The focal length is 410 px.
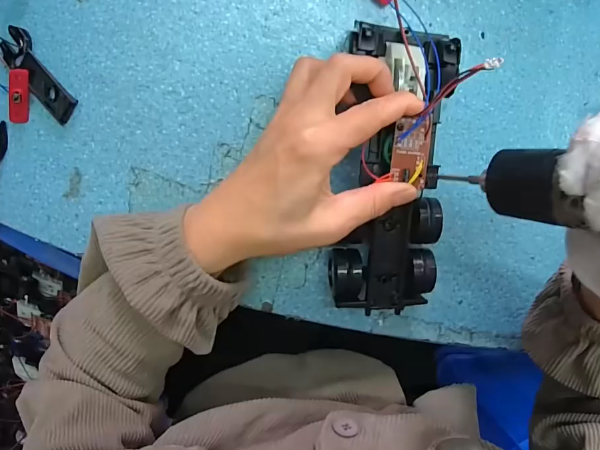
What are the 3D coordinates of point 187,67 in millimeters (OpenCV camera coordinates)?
(-81, -103, 259)

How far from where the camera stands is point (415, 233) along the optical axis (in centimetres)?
27.1

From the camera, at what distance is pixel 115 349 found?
0.25 m

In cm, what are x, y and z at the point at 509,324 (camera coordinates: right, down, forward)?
(18.2, 9.3, 32.7)

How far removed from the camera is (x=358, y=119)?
0.676 feet

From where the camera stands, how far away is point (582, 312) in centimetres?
19.8

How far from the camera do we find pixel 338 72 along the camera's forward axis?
210 millimetres

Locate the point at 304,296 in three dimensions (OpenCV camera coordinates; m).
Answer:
(0.002, 0.053, 0.302)

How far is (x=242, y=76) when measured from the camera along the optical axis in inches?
10.36

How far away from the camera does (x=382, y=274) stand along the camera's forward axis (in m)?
0.28

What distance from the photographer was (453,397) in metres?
0.38

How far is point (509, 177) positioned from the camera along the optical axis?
6.71 inches
